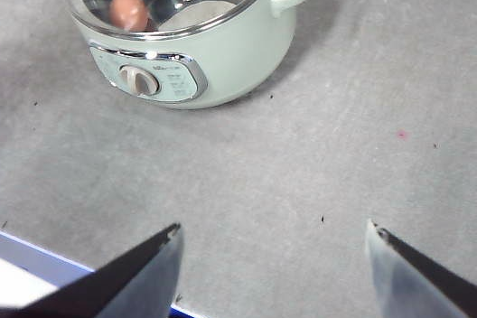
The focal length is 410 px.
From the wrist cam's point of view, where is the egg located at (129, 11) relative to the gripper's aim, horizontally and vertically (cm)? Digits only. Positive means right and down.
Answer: -16.8, -5.7
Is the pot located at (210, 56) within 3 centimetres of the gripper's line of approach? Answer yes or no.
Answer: No
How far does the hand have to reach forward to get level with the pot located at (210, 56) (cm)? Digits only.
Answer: 28.9
